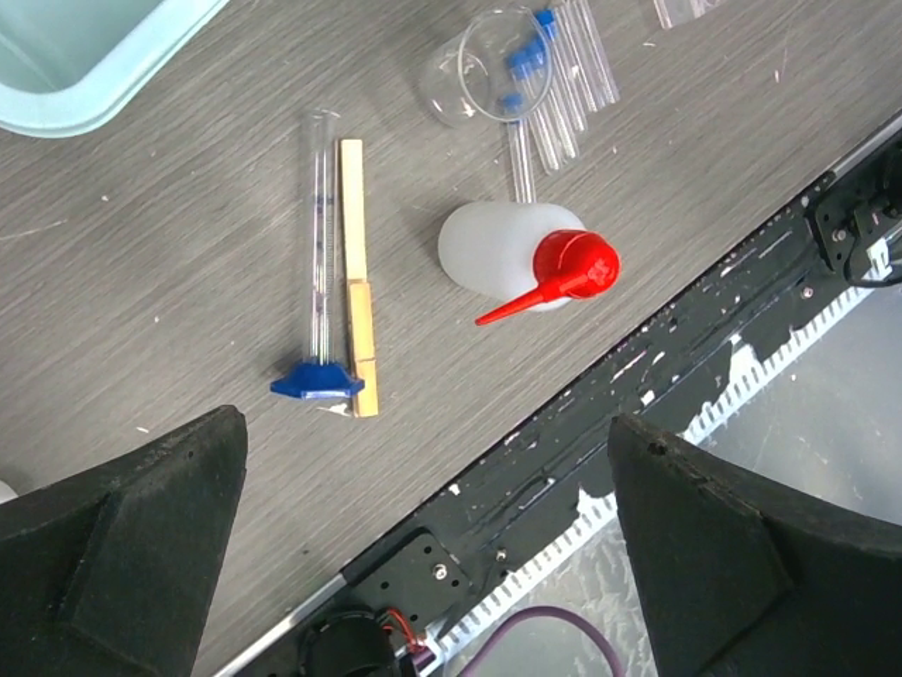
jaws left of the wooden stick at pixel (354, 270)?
No
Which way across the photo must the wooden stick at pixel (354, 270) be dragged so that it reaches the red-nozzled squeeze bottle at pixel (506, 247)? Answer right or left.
Right
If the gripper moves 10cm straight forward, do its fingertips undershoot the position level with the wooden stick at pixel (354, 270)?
Yes
